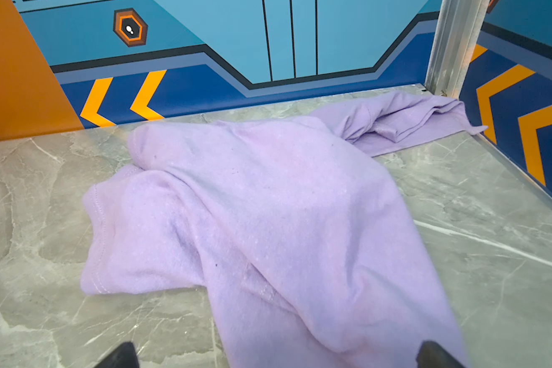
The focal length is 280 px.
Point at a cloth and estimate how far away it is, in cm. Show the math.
Pixel: (260, 210)
Edges: (88, 256), (437, 275)
Size in the image = sqrt((437 - 88)^2 + (275 - 256)^2) = 350 px
True size ≈ 25.6 cm
Depth = focal length * true size / size in the image = 280 * 25.6 / 350 = 20.5 cm
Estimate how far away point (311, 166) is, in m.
0.226
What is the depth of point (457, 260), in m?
0.210
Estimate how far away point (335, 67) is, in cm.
44.9
